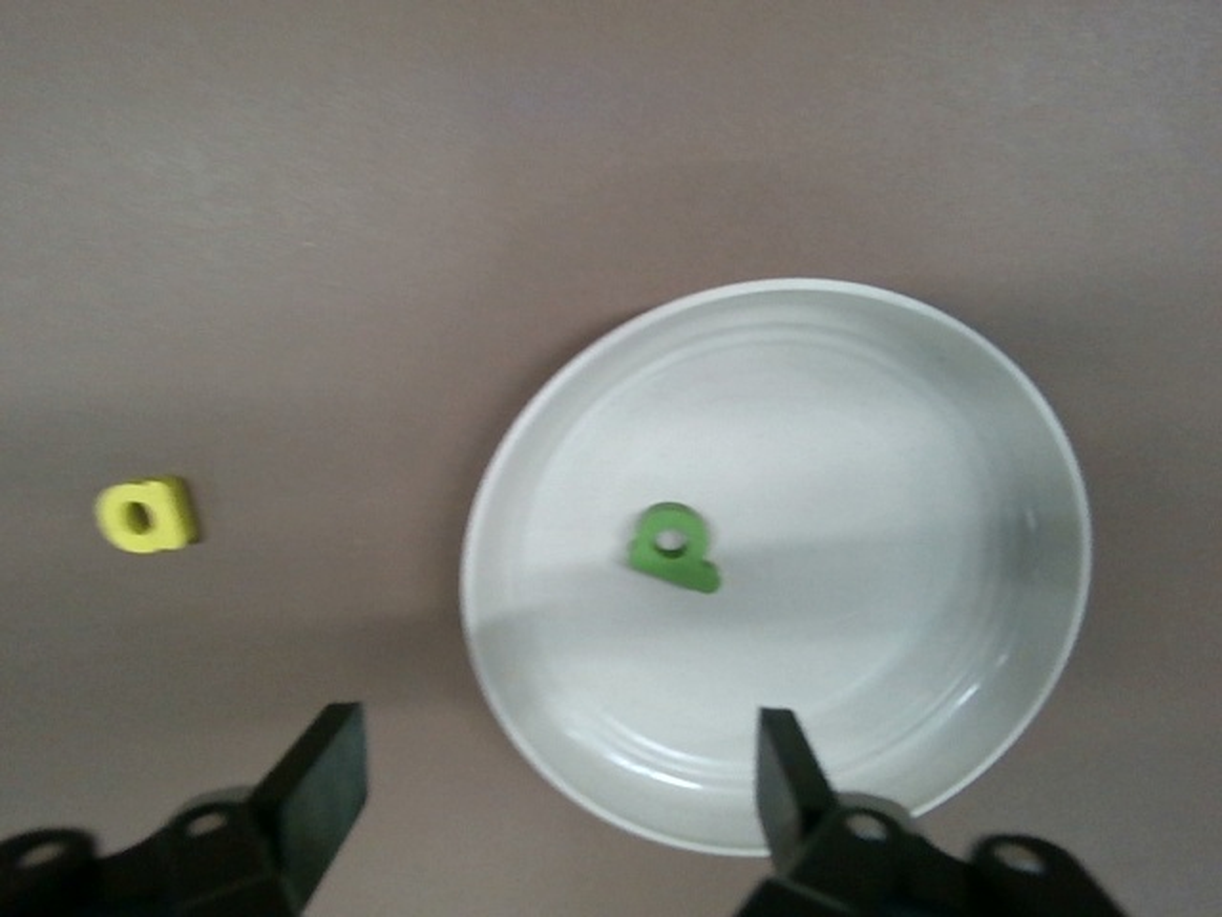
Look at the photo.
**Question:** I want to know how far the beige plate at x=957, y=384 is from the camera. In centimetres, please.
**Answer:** 22.6 cm

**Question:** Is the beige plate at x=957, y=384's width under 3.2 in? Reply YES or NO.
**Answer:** NO

